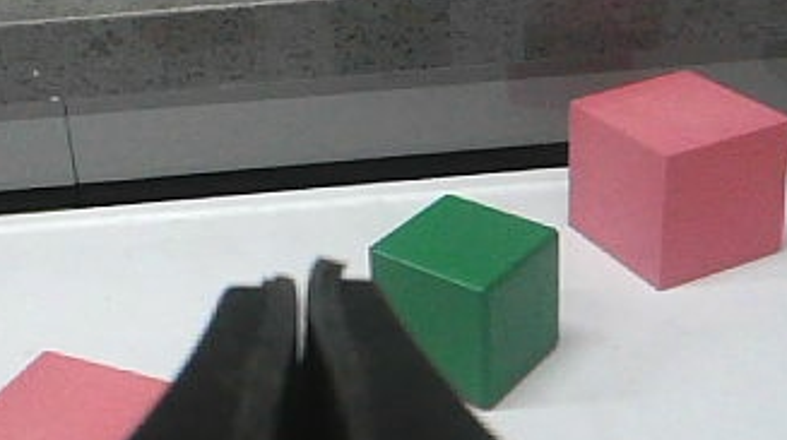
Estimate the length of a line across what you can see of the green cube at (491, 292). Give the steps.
True span ≈ 6.6 cm
Endpoints: (427, 207), (541, 359)
Apparent span = √((541 − 427)² + (359 − 207)²) = 190 px
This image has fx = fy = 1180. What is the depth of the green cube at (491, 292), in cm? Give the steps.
Distance = focal length × true span / apparent span = 1180 × 6.6 / 190 = 41.0 cm
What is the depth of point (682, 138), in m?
0.449
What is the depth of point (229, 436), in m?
0.082
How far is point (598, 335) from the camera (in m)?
0.435
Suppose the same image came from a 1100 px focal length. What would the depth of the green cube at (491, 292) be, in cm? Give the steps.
Distance = focal length × true span / apparent span = 1100 × 6.6 / 190 = 38.2 cm
